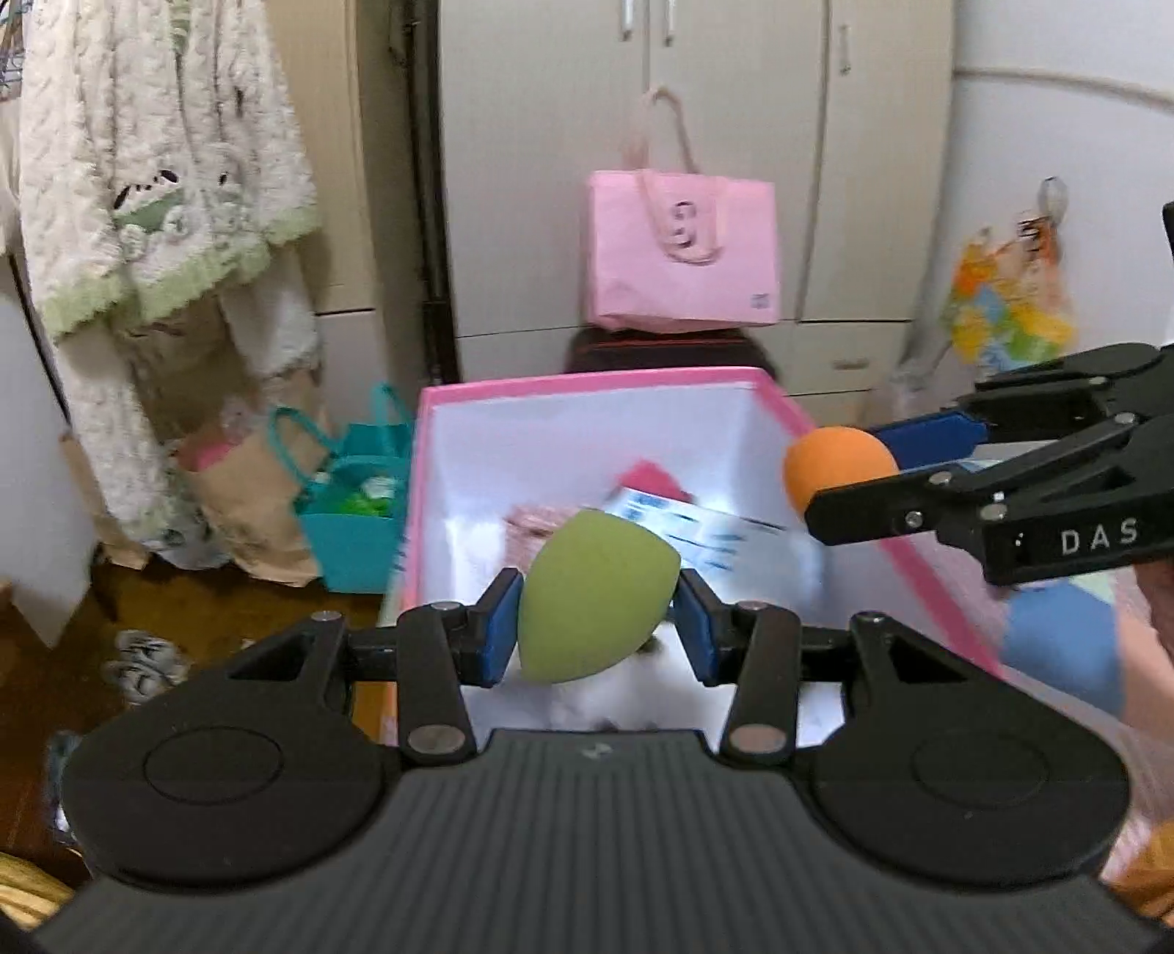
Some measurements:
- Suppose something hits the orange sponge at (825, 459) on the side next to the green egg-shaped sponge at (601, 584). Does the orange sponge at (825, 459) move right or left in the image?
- right
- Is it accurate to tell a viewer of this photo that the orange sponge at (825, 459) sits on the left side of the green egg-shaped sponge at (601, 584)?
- no
